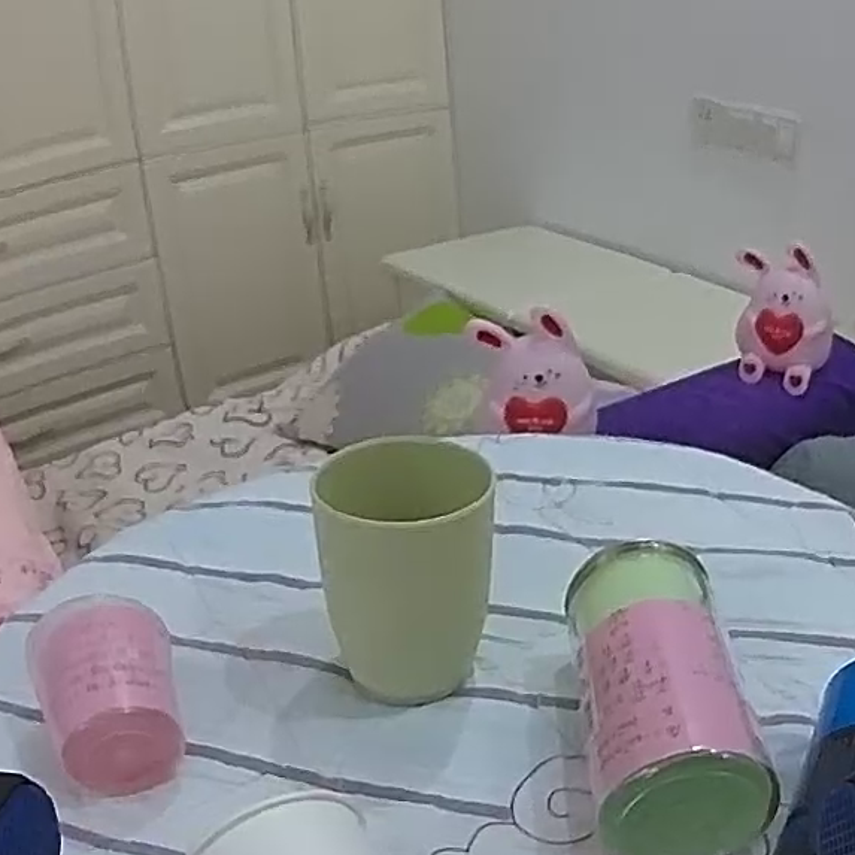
Compared to 3 cm, is the green cup at [406, 654] wider?

yes

Could you work out the distance between the green cup at [406, 654] and the small pink cup at [99, 654], in cm? Digits only.

13.3

Quick one: depth of the green cup at [406, 654], in cm? Digits only.

39.7

